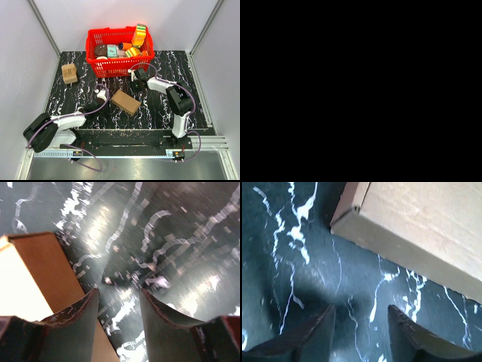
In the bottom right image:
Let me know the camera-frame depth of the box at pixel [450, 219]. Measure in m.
0.137 m
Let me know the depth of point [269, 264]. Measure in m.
0.144 m
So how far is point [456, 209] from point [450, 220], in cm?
0.9 cm
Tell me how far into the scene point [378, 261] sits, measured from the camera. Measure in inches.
6.9 in
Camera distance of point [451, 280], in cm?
17.1 cm
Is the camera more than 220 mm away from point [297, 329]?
nope
